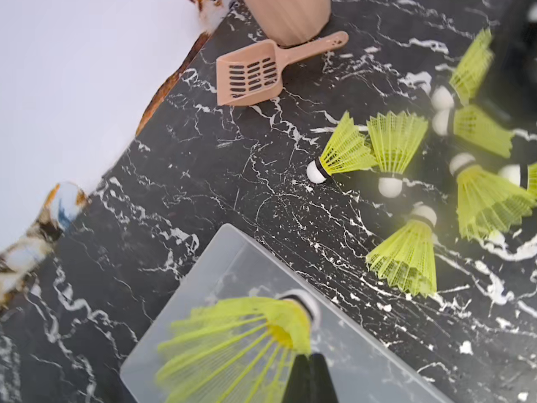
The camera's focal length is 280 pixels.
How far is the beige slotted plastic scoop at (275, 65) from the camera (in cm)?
39.4
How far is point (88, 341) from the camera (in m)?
0.356
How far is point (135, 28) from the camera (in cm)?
42.3
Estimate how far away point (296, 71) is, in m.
0.413
